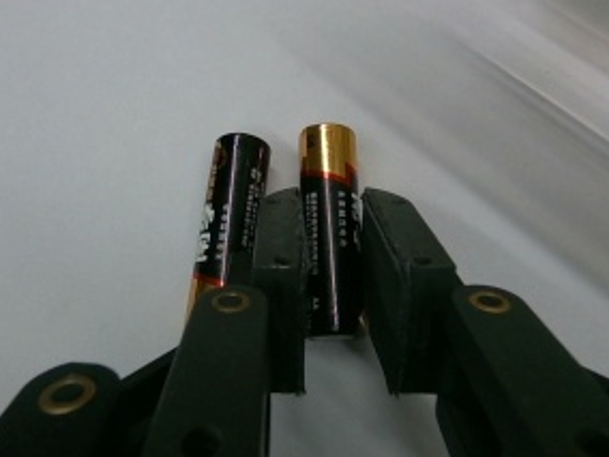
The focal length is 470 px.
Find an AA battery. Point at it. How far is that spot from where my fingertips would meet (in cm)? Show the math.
Where the fingertips would meet: pixel (327, 235), depth ≈ 11.2 cm
AA battery: pixel (327, 140), depth ≈ 9.6 cm
Forward = object depth - fingertip depth = 9.6 - 11.2 = -1.6 cm
Right of the fingertips ≈ -0.1 cm
Down from the fingertips ≈ -2.1 cm
Distance = √(forward² + right² + down²) = √((-1.6)² + (-0.1)² + (-2.1)²) = 2.6 cm
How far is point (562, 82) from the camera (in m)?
0.125
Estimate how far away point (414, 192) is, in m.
0.117
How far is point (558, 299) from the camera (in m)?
0.105
